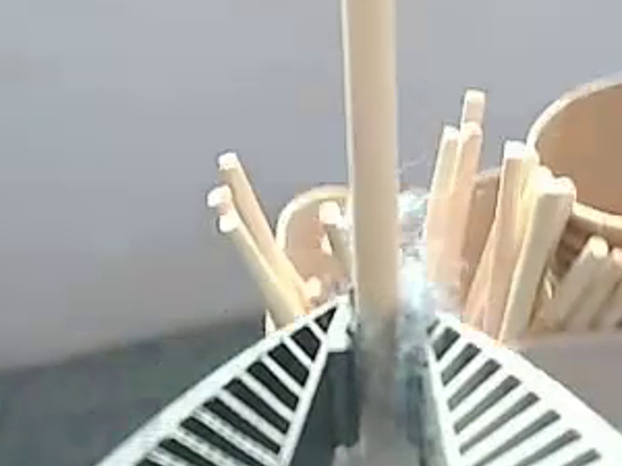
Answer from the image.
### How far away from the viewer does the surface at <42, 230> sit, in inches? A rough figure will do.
18

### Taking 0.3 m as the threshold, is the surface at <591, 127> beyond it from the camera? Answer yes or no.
no

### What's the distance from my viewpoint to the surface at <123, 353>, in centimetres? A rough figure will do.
49

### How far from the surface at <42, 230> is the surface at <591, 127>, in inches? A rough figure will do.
11

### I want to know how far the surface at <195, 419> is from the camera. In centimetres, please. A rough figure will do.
11

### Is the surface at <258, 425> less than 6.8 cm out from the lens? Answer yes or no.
no

